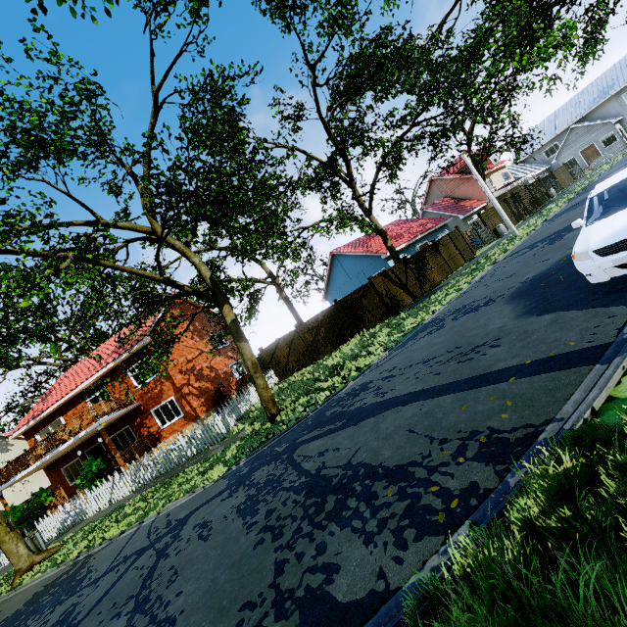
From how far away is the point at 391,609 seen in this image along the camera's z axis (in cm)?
238

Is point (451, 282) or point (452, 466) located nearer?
point (452, 466)

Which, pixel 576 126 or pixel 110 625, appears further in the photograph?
pixel 576 126

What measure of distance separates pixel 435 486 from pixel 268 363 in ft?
55.8

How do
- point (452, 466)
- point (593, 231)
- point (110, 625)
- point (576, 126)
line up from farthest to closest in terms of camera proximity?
point (576, 126), point (593, 231), point (110, 625), point (452, 466)

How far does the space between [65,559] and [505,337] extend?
46.7 feet

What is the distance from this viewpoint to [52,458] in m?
19.8

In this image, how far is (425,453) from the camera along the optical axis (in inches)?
156

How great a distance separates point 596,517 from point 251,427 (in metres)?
11.7

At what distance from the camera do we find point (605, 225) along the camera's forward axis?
5.36m

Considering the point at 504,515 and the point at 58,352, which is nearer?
the point at 504,515

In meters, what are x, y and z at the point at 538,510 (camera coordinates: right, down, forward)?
(1.64, 1.44, 2.29)

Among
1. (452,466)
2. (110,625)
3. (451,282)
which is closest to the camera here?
(452,466)

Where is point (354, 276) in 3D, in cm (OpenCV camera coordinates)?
(380, -343, 2928)

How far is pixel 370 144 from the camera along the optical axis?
1761 cm

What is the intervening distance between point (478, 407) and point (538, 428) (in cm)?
100

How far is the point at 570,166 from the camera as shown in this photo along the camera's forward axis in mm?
41125

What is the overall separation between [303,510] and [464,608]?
2.77m

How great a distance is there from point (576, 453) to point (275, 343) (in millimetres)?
17655

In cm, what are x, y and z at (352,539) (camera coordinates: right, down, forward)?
(41, 238, 330)

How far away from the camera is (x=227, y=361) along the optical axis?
2600 cm

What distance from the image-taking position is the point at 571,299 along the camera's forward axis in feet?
18.9

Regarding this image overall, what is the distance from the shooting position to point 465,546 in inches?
93.4
